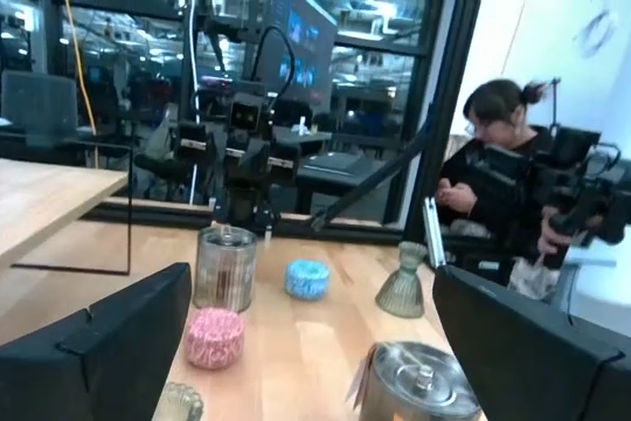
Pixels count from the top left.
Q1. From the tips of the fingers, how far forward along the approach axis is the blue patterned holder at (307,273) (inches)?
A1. Approx. 14.5 inches

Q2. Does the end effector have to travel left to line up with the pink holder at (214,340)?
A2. Yes

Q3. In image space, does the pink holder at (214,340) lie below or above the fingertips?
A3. Below

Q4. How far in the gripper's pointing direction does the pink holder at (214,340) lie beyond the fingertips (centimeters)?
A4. Approx. 19.5 centimeters

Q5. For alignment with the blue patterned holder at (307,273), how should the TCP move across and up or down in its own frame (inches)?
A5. Right: 1.3 inches and down: 7.8 inches

